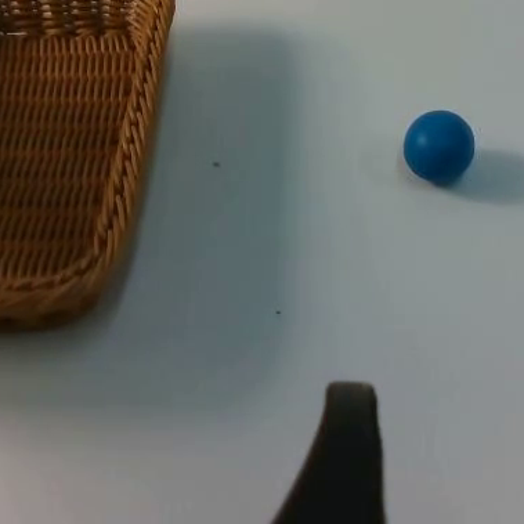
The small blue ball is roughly 4 centimeters across.
